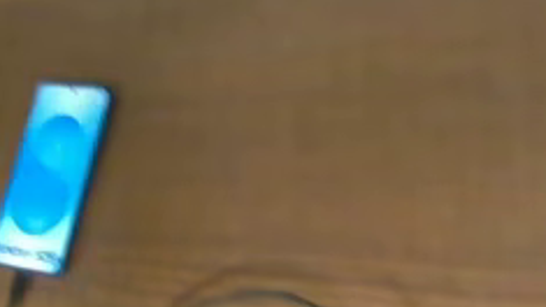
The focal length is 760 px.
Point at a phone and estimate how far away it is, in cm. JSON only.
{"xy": [47, 182], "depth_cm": 61.3}
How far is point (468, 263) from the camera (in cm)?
48.9
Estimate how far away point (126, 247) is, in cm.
57.8
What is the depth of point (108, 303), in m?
0.567
